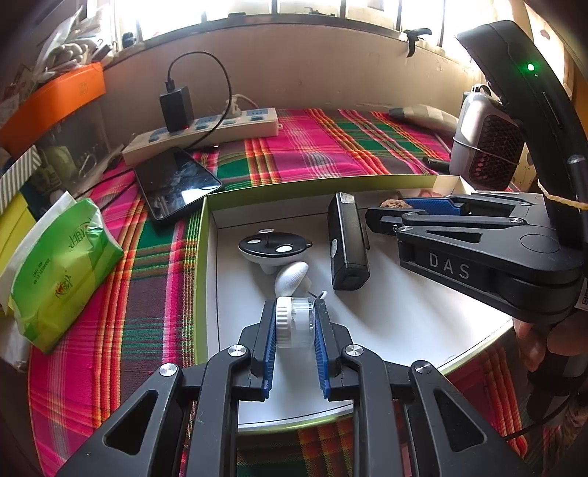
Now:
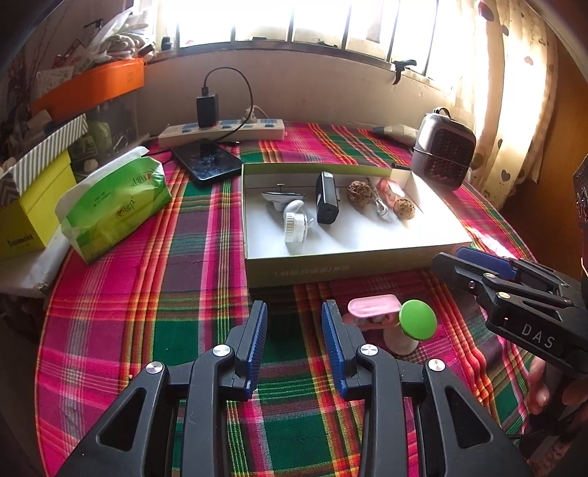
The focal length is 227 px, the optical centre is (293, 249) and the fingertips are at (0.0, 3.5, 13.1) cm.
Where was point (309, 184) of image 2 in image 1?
[318, 210]
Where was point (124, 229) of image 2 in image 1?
[70, 311]
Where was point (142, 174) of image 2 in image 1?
[78, 227]
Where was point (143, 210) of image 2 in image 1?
[84, 283]
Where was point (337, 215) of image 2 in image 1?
[366, 281]
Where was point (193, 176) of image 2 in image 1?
[150, 213]
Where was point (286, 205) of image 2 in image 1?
[278, 273]
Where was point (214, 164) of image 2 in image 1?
[179, 188]
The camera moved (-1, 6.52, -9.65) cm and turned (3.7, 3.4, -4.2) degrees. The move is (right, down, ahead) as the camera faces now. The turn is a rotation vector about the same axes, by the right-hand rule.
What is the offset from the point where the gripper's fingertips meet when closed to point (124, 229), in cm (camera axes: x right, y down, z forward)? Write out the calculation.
Same point in image 1: (70, 311)
Lens distortion: too large to triangulate
Depth by eye ~ 19.3 cm
Right of the camera ~ -18.1 cm
Down from the camera ~ -2.2 cm
From the fingertips = (right, down, depth) - fingertips = (-18.1, -2.2, 19.3) - (0.0, 3.5, 13.1) = (-18.1, -5.7, 6.2) cm
Between the fingers? no
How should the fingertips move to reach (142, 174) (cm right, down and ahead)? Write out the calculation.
Same point in image 1: (78, 227)
Lens distortion: too large to triangulate
Depth by eye ~ 21.1 cm
Right of the camera ~ -17.7 cm
Down from the camera ~ -8.8 cm
From the fingertips = (right, down, depth) - fingertips = (-17.7, -8.8, 21.1) - (0.0, 3.5, 13.1) = (-17.7, -12.3, 8.0) cm
Between the fingers? no
